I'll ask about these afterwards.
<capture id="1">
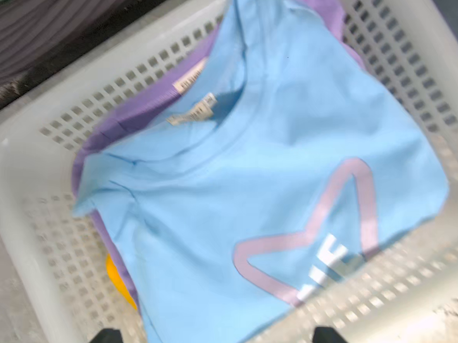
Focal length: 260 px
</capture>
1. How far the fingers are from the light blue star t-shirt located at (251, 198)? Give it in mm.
approx 132 mm
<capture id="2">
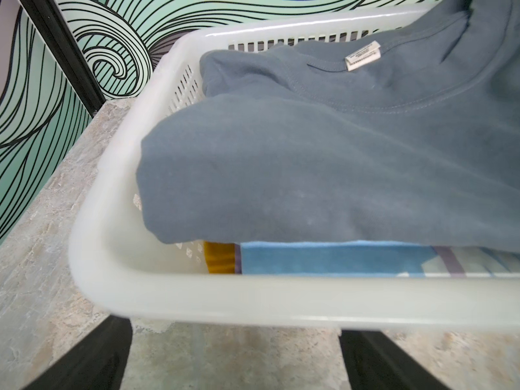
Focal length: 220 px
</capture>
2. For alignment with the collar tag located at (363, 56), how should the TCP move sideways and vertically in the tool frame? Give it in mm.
Needs 112 mm right and 104 mm up to point at the collar tag located at (363, 56).
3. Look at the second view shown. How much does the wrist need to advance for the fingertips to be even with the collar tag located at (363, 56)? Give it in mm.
160 mm ahead.
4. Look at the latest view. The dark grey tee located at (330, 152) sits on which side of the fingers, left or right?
Easy: right.
